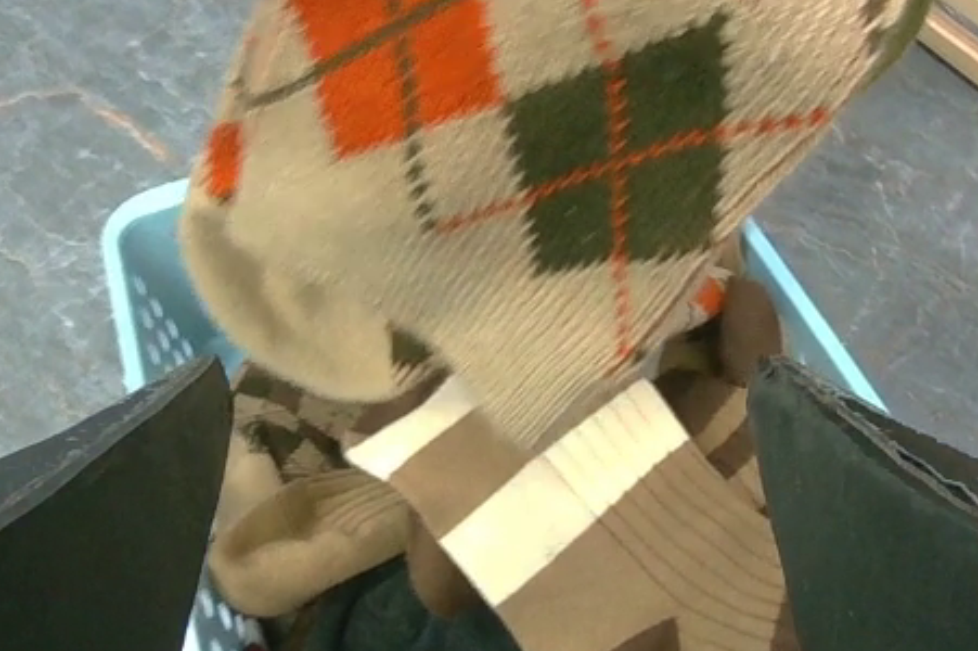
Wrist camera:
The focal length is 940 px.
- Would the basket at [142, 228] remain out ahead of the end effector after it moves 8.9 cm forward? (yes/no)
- yes
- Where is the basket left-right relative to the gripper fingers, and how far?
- Probably 12.6 cm left.
